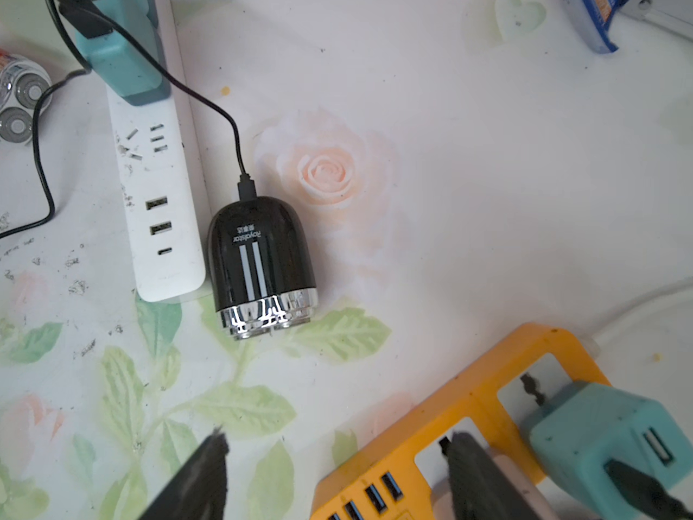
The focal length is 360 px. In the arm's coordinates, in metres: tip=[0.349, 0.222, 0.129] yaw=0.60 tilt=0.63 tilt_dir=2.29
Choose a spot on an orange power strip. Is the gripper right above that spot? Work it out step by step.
Orange power strip: pixel (370, 507)
Where the gripper would land: (357, 370)
Gap right in the picture ~ 0.008 m
Gap up in the picture ~ -0.055 m
Picture right, in the arm's axes = (cos(yaw), sin(yaw)) = (cos(0.60), sin(0.60)) = (0.825, 0.565)
Picture up, in the arm's axes = (-sin(yaw), cos(yaw)) = (-0.565, 0.825)
Move = gap right * picture right + gap up * picture up = 0.008 * (0.825, 0.565) + (-0.055) * (-0.565, 0.825) = (0.038, -0.041) m
New position = tip + move = (0.349, 0.222) + (0.038, -0.041) = (0.387, 0.181) m
Distance to move = sqrt(0.038**2 + (-0.041)**2) = 0.056 m
Lined up (within 0.02 m)? 0.056 >= 0.02, so no
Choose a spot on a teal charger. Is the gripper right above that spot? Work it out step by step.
Teal charger: pixel (598, 424)
Where the gripper would land: (357, 370)
Gap right in the picture ~ 0.093 m
Gap up in the picture ~ -0.006 m
Picture right, in the arm's axes = (cos(yaw), sin(yaw)) = (cos(0.60), sin(0.60)) = (0.825, 0.565)
Picture up, in the arm's axes = (-sin(yaw), cos(yaw)) = (-0.565, 0.825)
Move = gap right * picture right + gap up * picture up = 0.093 * (0.825, 0.565) + (-0.006) * (-0.565, 0.825) = (0.080, 0.048) m
New position = tip + move = (0.349, 0.222) + (0.080, 0.048) = (0.429, 0.270) m
Distance to move = sqrt(0.080**2 + 0.048**2) = 0.093 m
Lined up (within 0.02 m)? 0.093 >= 0.02, so no
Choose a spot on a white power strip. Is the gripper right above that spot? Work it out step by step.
White power strip: pixel (153, 130)
Where the gripper would land: (357, 370)
Gap right in the picture ~ -0.121 m
Gap up in the picture ~ 0.130 m
Picture right, in the arm's axes = (cos(yaw), sin(yaw)) = (cos(0.60), sin(0.60)) = (0.825, 0.565)
Picture up, in the arm's axes = (-sin(yaw), cos(yaw)) = (-0.565, 0.825)
Move = gap right * picture right + gap up * picture up = -0.121 * (0.825, 0.565) + 0.130 * (-0.565, 0.825) = (-0.173, 0.039) m
New position = tip + move = (0.349, 0.222) + (-0.173, 0.039) = (0.176, 0.261) m
Distance to move = sqrt((-0.173)**2 + 0.039**2) = 0.177 m
Lined up (within 0.02 m)? 0.177 >= 0.02, so no
